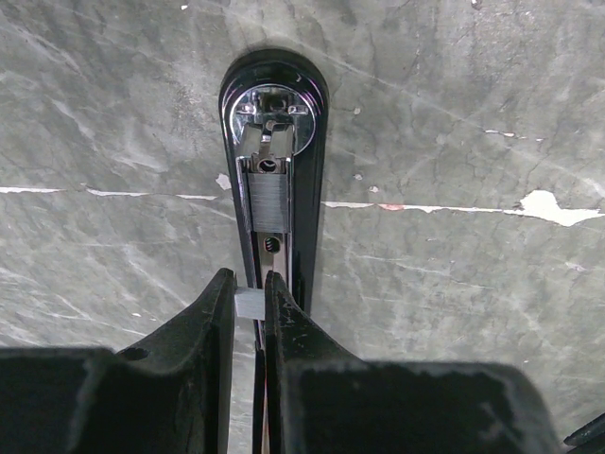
* **depth reading for the surface at (x=491, y=284):** 0.207 metres
* **less depth (the surface at (x=304, y=226) vs the surface at (x=388, y=340)):** the surface at (x=304, y=226)
* **the surface at (x=77, y=228) distance from lens:** 0.191 metres
* **depth at the surface at (x=262, y=158):** 0.131 metres
* **the surface at (x=395, y=247) camera depth:** 0.191 metres
* **measured depth of the surface at (x=405, y=194):** 0.168 metres
